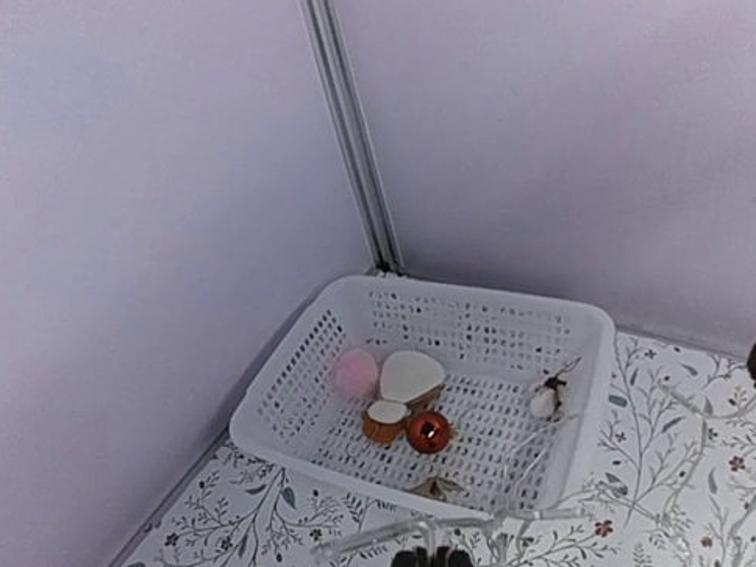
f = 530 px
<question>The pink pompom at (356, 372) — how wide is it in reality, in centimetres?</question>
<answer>5.2 cm</answer>
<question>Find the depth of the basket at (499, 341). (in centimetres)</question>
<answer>60.8 cm</answer>
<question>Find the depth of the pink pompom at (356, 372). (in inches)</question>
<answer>24.3 in</answer>
